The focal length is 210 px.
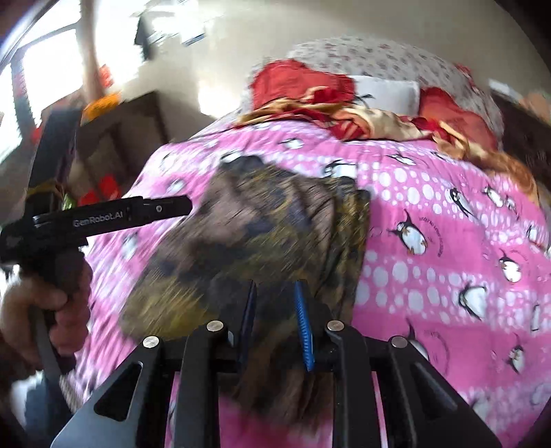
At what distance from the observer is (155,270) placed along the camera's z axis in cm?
21.0

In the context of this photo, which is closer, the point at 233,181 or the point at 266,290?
the point at 266,290

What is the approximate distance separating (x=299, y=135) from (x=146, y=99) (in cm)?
163.3

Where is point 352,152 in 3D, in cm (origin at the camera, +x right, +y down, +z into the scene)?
(12.1, -12.5, 30.4)

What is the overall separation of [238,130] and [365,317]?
1.422 feet

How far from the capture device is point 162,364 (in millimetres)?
63

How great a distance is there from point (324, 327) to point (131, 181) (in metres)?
2.287

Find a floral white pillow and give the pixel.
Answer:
(379, 58)

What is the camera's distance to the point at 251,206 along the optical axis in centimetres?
26.1

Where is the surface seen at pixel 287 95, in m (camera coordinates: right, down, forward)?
(0.041, -0.507, 0.677)

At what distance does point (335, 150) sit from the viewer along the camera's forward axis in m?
0.313

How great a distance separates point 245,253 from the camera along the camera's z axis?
207 mm

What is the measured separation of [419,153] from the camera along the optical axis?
11.45 inches

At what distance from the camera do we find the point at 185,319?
0.165 metres

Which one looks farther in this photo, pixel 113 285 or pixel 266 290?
pixel 113 285

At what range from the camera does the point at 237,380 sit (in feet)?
0.394

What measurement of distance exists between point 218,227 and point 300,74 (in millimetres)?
762

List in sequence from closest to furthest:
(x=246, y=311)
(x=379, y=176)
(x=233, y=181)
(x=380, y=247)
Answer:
(x=246, y=311)
(x=380, y=247)
(x=379, y=176)
(x=233, y=181)
